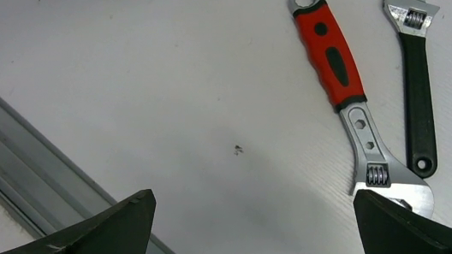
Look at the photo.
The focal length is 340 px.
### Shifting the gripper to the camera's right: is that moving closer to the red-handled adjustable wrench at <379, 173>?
yes

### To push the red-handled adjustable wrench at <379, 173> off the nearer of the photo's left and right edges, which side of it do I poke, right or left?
left

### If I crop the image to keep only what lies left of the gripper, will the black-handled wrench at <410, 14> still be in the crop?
no

